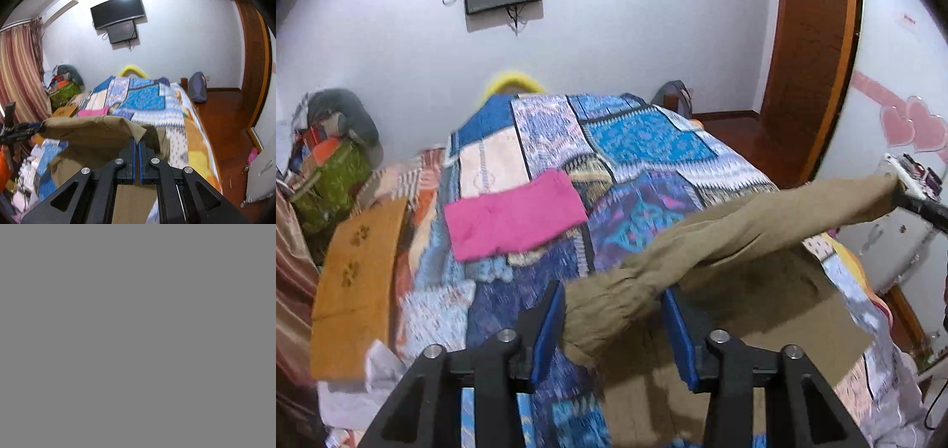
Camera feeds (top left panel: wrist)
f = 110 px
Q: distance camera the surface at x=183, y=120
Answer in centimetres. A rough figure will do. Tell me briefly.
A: Somewhere near 42cm.
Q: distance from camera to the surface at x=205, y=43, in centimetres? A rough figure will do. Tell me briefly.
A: Estimated at 104cm.
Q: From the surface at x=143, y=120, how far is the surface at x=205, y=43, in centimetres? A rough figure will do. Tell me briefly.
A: Roughly 159cm in a straight line.
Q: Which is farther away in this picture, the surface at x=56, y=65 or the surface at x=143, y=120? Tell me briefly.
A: The surface at x=56, y=65, by depth.
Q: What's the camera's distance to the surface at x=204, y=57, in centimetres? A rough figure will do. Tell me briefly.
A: 119cm.
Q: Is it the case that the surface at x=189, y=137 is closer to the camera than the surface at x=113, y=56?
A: yes
